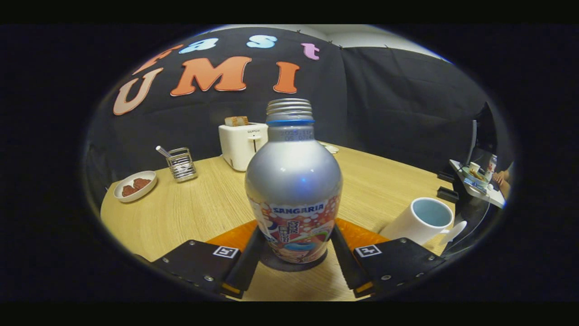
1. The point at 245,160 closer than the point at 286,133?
nope
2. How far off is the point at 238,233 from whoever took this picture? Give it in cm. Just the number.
10.0
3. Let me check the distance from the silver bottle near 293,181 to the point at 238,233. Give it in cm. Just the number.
7.6
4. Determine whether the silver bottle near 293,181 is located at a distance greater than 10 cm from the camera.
nope
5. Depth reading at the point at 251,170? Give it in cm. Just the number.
8.2
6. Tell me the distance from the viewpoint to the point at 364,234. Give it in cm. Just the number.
9.0
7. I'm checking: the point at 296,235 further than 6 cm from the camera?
yep
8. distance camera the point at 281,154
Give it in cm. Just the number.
7.7
